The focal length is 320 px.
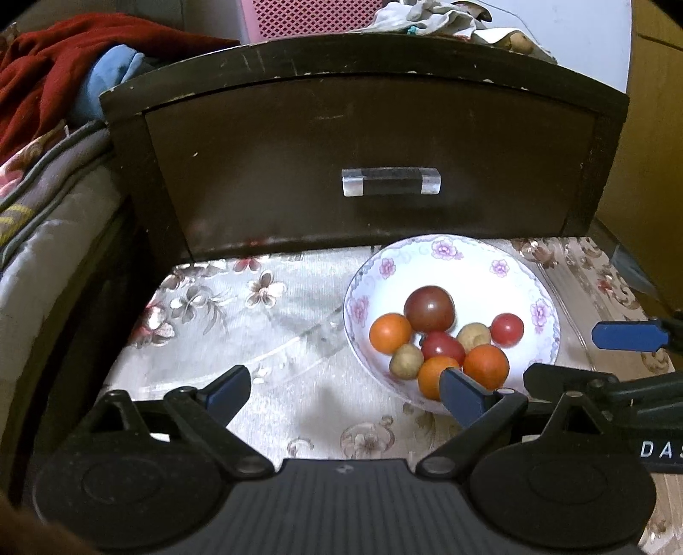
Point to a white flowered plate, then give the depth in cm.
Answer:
(448, 249), 29.8 cm

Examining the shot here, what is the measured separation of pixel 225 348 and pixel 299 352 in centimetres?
6.8

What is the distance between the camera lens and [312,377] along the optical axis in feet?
0.809

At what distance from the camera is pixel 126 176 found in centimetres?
25.5

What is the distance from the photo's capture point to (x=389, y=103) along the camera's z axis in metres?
0.229

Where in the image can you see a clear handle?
[390, 182]

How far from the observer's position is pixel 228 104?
22.1 cm

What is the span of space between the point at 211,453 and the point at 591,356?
31.0 cm

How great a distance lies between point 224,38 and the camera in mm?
344

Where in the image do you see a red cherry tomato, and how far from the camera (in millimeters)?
(506, 329), 229 millimeters

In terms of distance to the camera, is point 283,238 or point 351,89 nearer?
point 351,89

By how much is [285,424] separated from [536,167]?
13.24 inches

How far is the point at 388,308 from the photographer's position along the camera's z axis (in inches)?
10.81

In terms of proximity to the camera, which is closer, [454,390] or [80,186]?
[454,390]

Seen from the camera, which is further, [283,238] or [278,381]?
[283,238]

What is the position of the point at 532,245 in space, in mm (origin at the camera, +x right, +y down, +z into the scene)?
(221, -60, 321)

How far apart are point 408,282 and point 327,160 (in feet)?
0.441

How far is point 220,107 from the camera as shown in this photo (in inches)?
8.75

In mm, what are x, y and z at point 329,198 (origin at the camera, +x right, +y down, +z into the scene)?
(-13, -95, 296)

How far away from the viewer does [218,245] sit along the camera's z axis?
1.085 ft

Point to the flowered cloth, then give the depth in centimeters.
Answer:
[256,324], 28.3 centimeters
